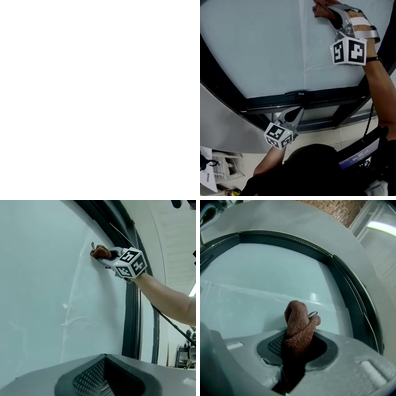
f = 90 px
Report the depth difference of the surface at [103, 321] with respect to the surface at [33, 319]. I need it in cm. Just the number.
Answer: 19.1
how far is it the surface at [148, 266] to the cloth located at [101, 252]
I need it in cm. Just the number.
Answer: 188.4
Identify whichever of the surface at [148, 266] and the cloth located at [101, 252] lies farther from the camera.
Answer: surface at [148, 266]
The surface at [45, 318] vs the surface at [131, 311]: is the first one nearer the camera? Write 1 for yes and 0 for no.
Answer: 1
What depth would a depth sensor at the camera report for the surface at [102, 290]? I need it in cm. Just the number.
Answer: 40.5
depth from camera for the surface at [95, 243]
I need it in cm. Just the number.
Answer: 41.6
